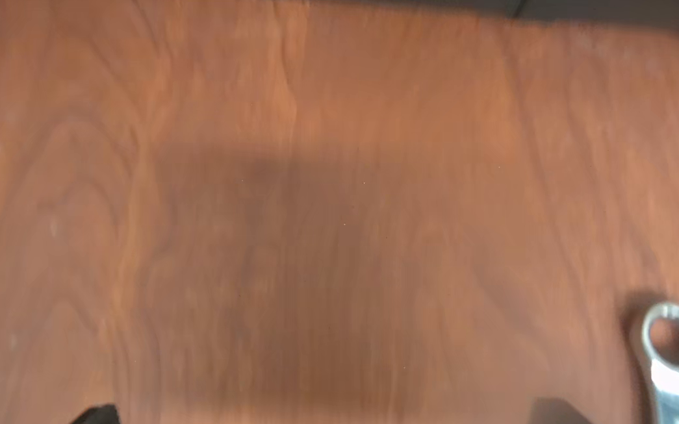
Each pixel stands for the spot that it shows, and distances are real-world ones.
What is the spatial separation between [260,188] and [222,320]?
0.050 metres

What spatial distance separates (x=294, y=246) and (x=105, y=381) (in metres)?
0.083

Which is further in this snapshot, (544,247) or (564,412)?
(544,247)

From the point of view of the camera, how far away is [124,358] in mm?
169

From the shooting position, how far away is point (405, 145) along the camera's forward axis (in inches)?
7.10

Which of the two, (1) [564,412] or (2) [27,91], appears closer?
(1) [564,412]

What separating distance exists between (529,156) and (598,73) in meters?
0.048

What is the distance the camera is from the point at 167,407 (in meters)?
0.165

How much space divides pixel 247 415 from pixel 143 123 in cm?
12.0

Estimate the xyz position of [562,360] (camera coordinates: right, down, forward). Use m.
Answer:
(0.079, 0.048, 0.162)

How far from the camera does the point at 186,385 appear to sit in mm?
166

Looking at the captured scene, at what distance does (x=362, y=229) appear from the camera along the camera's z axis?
174mm

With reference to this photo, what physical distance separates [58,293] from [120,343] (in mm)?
34

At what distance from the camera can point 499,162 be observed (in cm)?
17.7

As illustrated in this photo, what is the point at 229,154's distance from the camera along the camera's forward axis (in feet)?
0.602

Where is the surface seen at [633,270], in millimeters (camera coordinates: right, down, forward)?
(109, 19, 167)

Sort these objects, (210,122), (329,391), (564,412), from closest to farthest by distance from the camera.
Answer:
(564,412) < (329,391) < (210,122)

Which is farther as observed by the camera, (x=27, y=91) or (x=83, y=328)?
(x=27, y=91)

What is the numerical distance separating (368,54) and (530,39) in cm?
7.1

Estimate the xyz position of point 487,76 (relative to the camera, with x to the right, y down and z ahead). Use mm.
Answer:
(64, -55, 185)

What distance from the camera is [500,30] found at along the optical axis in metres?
0.188

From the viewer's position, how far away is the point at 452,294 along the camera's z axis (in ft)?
0.552

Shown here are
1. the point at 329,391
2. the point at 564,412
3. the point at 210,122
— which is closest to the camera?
the point at 564,412
